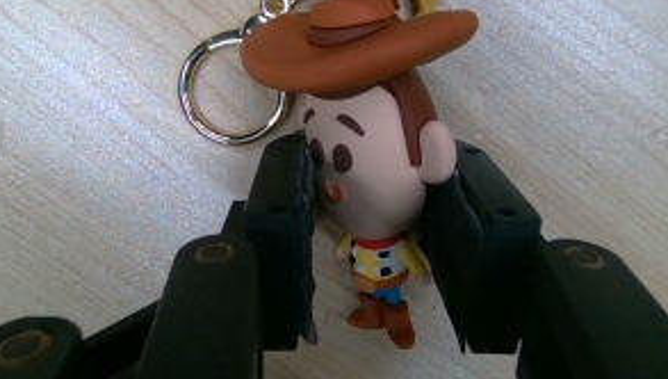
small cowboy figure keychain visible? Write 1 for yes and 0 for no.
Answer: 1
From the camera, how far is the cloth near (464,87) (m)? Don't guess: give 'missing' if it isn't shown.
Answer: missing
